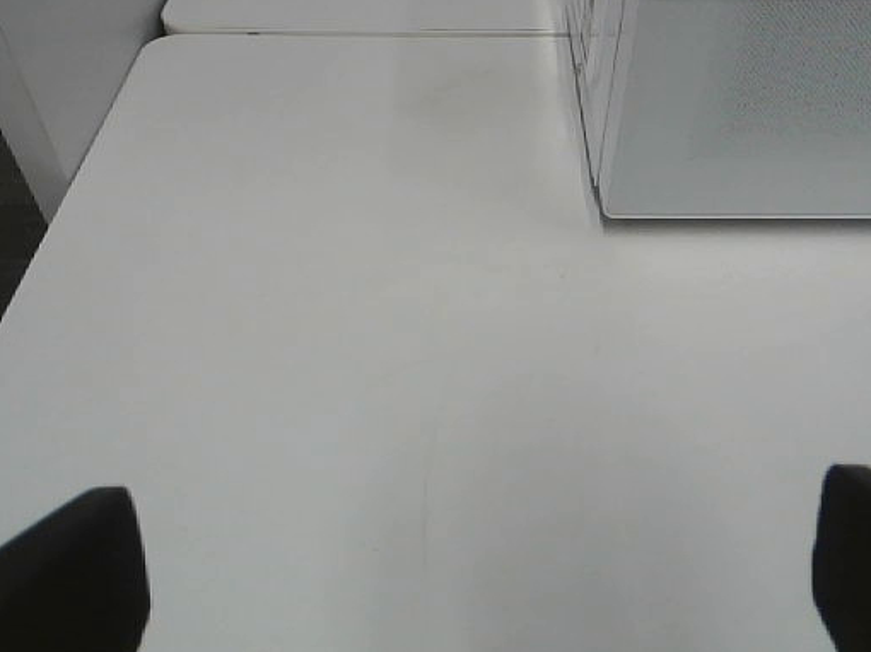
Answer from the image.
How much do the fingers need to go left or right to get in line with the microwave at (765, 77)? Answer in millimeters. Right by 164 millimeters
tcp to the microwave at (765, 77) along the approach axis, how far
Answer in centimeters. 36.7 centimeters
